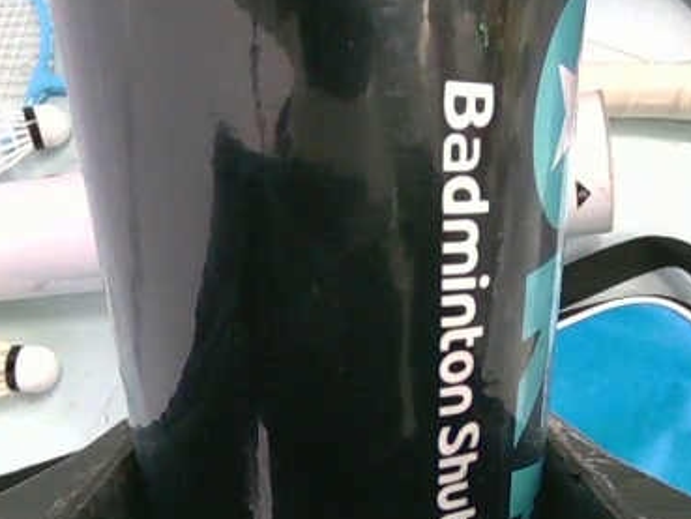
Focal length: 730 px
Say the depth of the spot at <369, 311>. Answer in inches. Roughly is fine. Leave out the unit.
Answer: 3
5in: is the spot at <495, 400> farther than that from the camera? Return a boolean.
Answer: false
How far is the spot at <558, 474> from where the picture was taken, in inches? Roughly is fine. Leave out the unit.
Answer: 4
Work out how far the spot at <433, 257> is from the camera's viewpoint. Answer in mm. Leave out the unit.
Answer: 80
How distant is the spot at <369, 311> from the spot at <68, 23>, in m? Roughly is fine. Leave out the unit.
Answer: 0.05
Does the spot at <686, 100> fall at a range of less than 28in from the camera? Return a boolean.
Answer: true
